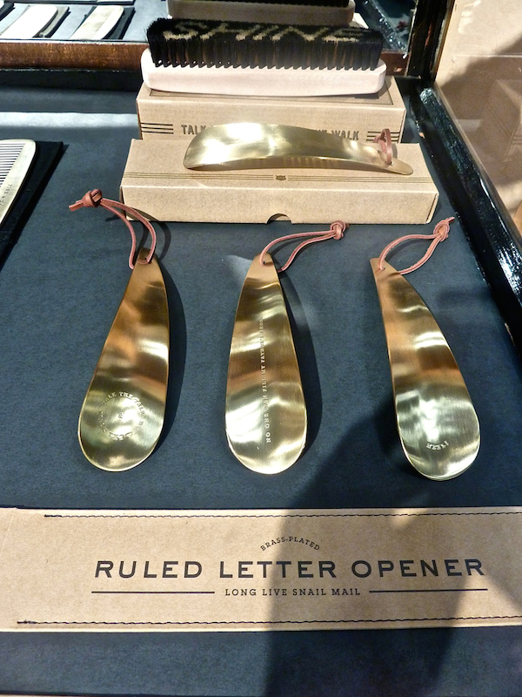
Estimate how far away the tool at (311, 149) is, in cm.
39.0
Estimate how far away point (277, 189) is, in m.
0.393
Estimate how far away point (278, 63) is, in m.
0.408
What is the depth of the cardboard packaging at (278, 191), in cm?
40.7
